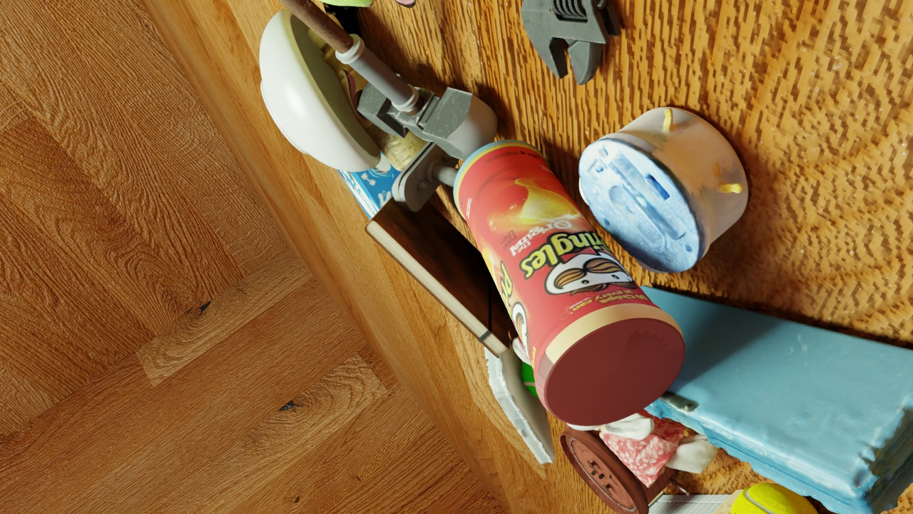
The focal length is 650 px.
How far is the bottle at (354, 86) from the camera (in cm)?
66.1
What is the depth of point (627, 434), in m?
0.552
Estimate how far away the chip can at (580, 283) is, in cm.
44.3
